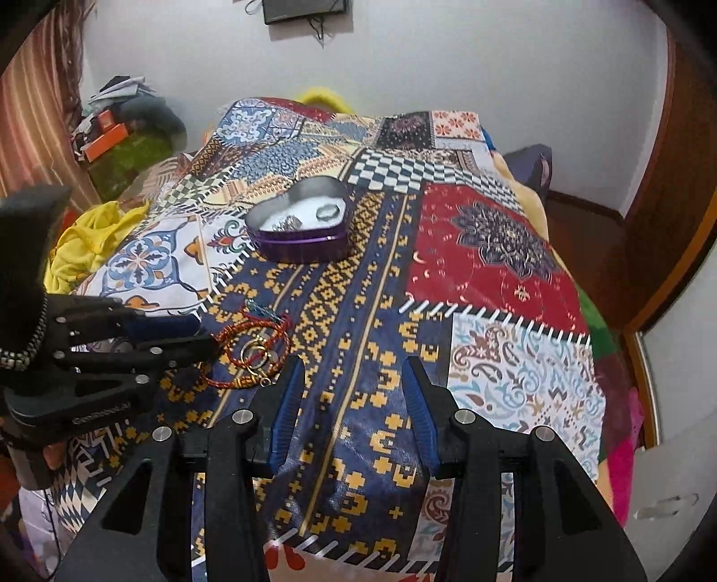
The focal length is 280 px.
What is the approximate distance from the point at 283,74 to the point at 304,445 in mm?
1532

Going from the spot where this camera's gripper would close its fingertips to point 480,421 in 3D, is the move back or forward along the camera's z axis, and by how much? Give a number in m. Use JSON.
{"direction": "back", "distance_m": 0.057}

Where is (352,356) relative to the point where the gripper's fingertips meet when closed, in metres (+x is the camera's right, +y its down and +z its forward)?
(0.000, -0.001, 0.033)

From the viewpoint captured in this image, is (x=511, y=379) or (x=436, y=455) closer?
(x=436, y=455)

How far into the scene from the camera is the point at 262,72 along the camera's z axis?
1.022 m

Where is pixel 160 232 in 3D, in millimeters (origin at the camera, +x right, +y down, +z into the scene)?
(-208, -71, 248)

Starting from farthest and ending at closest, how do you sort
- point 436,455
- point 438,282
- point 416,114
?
point 416,114
point 438,282
point 436,455

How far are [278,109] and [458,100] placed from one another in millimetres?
992

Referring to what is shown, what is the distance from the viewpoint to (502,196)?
13.29 inches

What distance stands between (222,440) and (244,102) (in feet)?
2.537

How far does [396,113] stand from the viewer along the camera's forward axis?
115.6 centimetres

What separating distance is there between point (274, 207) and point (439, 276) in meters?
0.170

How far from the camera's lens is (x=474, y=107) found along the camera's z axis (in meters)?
1.035

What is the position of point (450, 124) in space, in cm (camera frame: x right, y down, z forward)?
(25.1, -42.7, 56.1)

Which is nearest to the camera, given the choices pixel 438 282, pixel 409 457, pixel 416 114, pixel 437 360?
pixel 409 457

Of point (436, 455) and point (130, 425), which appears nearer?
point (436, 455)

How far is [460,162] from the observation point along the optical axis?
49.6 cm

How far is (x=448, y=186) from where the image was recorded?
0.303 metres

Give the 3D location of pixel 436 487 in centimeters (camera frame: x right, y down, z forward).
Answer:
(4.2, 9.3, 10.6)

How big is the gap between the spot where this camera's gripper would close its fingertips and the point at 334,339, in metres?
0.046

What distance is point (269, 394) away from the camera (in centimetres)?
9.0

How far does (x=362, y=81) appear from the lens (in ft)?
3.423

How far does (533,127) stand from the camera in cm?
101.4

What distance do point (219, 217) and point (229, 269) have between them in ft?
0.267

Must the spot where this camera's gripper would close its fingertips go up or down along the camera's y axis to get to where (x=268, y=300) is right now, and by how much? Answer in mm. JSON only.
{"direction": "up", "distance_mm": 33}

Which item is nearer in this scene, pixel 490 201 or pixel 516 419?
pixel 516 419

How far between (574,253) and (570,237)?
142mm
